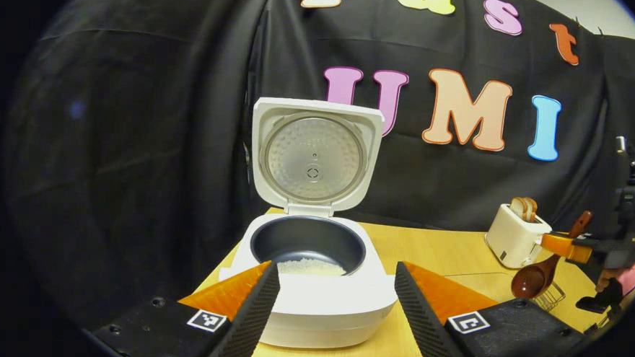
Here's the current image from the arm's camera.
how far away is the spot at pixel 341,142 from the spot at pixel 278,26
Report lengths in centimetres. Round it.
roughly 67 cm
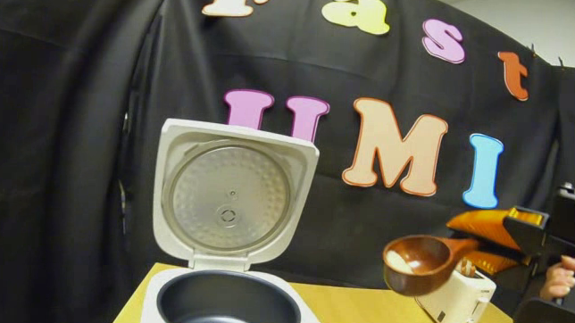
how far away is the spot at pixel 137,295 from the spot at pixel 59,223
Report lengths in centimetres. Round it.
roughly 29 cm
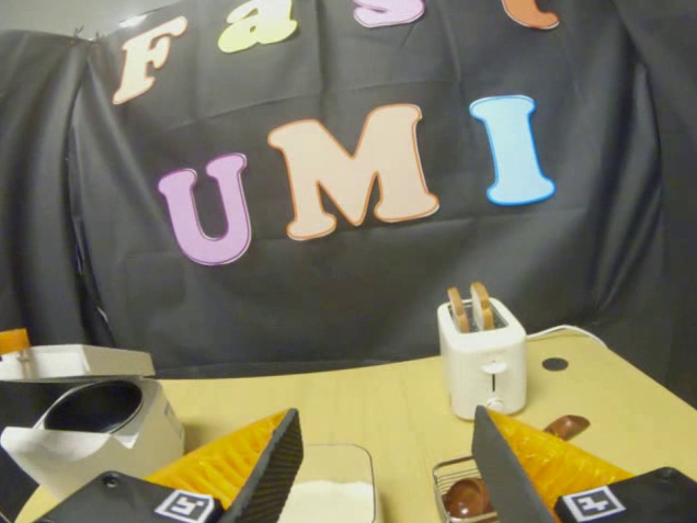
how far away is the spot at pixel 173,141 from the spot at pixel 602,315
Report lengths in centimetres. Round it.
roughly 116 cm
